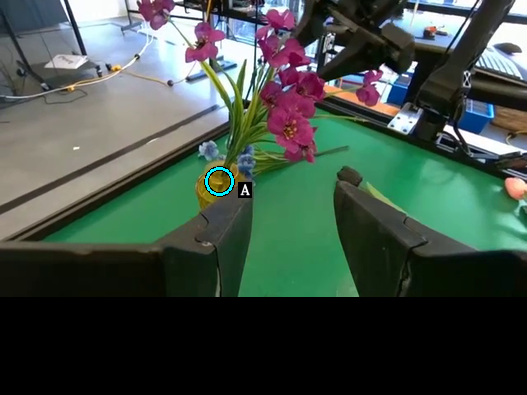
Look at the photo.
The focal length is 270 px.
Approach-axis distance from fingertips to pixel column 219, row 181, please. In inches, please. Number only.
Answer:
8.6
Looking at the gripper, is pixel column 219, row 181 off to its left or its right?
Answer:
left
